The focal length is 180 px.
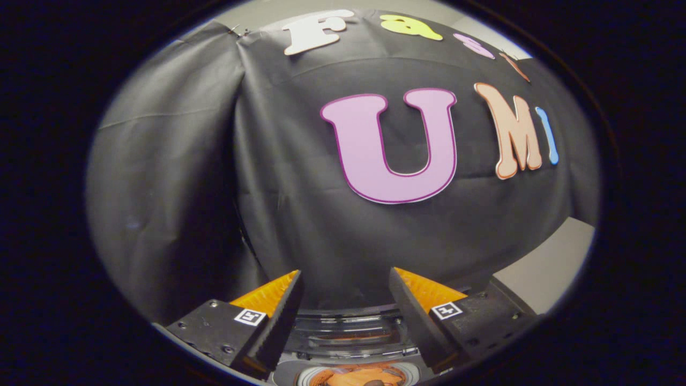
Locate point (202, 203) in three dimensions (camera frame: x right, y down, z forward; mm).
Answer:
(-283, 9, 256)

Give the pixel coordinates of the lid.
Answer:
(348, 333)

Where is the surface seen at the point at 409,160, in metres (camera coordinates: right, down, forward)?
(0.135, -0.101, 0.362)

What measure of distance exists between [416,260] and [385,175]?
10.45 inches

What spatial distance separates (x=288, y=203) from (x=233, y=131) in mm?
248

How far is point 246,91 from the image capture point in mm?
315

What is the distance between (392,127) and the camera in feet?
1.136

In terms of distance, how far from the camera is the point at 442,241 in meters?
0.394

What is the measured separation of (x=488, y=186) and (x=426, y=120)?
246 millimetres

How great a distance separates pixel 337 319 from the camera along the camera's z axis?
0.161 meters

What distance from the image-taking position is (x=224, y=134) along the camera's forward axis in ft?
0.989

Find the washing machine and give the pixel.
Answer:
(348, 365)

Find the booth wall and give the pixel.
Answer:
(177, 161)

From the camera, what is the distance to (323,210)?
40.7 centimetres

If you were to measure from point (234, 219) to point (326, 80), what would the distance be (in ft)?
1.449

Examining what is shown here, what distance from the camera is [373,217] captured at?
0.403 m

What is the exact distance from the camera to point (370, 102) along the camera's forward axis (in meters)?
0.331
